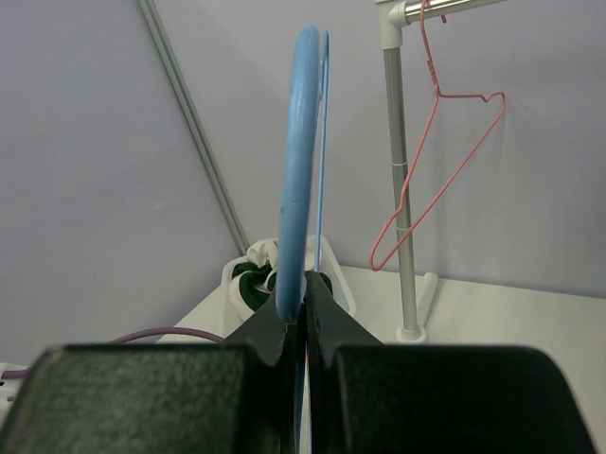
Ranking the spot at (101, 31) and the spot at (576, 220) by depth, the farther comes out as the spot at (101, 31).
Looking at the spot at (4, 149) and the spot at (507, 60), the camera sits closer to the spot at (507, 60).
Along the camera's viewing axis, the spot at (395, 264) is 88.4 cm out.
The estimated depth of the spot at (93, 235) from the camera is 80.8 cm.
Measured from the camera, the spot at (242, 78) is 82.8 cm away.
